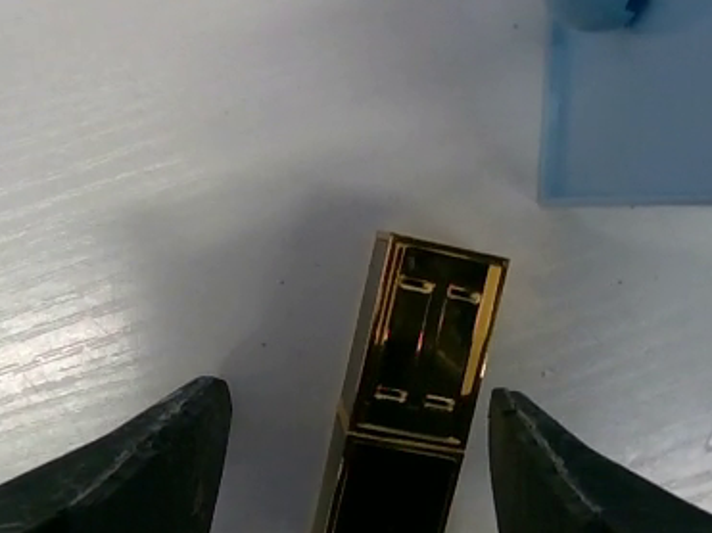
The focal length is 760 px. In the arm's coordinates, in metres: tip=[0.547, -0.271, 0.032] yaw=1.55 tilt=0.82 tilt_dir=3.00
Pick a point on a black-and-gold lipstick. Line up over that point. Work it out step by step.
Black-and-gold lipstick: at (403, 426)
Spot straight below the gripper: (353, 401)
Error right in the image: about 0.008 m
Error up in the image: about -0.003 m
Image right, in the arm's axes = (cos(yaw), sin(yaw)) = (cos(1.55), sin(1.55)) = (0.021, 1.000)
Image up, in the arm's axes = (-sin(yaw), cos(yaw)) = (-1.000, 0.021)
Move = error right * image right + error up * image up = 0.008 * (0.021, 1.000) + (-0.003) * (-1.000, 0.021) = (0.003, 0.008) m
New position = tip + move = (0.547, -0.271) + (0.003, 0.008) = (0.550, -0.263) m
Length of the move = sqrt(0.003^2 + 0.008^2) = 0.009 m
Lined up before moving (within 0.02 m)? 0.009 < 0.02, so yes
